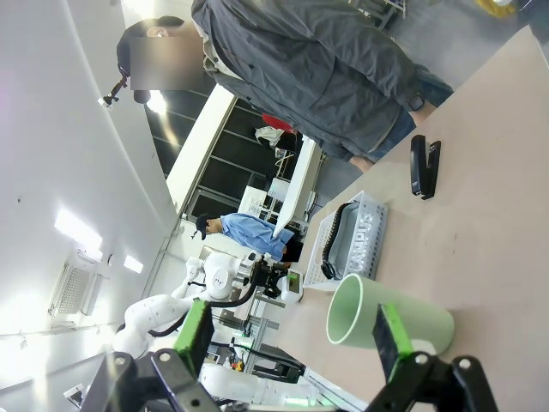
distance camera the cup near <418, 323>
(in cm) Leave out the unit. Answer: 33
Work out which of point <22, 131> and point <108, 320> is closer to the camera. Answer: point <22, 131>
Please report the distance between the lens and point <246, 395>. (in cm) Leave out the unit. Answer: 92
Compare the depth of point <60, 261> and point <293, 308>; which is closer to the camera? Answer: point <293, 308>
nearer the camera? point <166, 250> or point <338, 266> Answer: point <338, 266>
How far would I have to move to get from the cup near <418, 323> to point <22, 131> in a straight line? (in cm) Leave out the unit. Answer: 224
